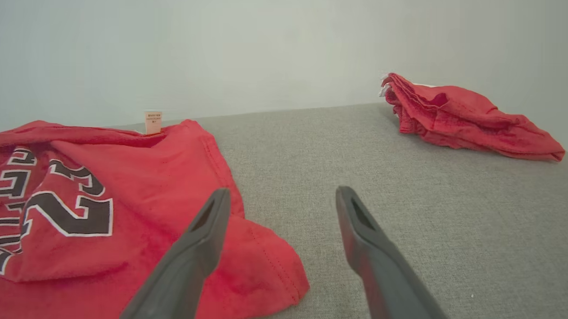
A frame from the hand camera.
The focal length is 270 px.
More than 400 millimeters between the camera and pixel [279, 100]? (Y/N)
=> Y
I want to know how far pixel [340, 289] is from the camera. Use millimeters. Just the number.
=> 171
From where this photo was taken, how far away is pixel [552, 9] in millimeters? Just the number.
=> 522
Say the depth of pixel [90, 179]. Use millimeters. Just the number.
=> 262
